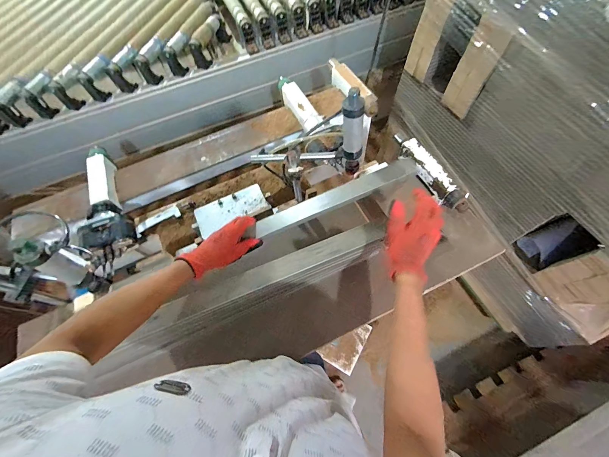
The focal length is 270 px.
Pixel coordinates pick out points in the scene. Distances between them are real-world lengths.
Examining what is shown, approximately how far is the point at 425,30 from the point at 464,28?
16.9 centimetres

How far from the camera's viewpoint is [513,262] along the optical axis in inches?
44.91

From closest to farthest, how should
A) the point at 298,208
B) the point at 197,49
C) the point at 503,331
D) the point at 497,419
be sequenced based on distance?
1. the point at 298,208
2. the point at 497,419
3. the point at 197,49
4. the point at 503,331

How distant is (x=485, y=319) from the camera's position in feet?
4.540

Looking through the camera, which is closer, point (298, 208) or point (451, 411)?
point (298, 208)

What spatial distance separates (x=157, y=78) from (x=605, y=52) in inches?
56.32

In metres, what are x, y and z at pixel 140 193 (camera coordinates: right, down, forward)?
(-0.538, -0.113, 0.899)

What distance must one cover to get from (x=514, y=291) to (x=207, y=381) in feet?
4.441

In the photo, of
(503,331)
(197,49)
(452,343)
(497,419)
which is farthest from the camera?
(452,343)

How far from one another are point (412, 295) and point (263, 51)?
4.140 ft

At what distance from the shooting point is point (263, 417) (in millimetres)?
285

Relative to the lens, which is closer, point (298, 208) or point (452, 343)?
point (298, 208)

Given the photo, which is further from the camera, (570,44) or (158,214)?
(158,214)

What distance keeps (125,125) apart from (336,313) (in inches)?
49.64

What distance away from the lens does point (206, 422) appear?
231 mm

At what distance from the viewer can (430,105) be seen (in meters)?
1.184

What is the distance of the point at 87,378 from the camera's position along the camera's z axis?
30.5 centimetres

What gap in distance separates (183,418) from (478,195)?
1.287 metres

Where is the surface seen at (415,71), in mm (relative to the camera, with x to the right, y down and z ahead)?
(468, -663, 1158)

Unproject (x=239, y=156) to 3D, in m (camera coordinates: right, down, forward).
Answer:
(-0.225, -0.250, 0.949)

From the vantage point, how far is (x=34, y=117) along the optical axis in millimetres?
1083

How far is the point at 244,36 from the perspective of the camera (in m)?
1.193

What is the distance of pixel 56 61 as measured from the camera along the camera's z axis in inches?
42.01
